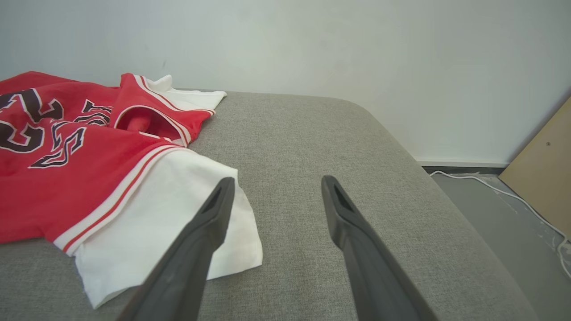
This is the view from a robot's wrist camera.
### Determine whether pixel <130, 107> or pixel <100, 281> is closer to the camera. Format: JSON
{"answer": "pixel <100, 281>"}

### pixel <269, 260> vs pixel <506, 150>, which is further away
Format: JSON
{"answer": "pixel <506, 150>"}

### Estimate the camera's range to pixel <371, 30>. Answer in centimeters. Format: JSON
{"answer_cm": 51}

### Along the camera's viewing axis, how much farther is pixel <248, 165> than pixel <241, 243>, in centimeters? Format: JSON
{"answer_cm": 7}

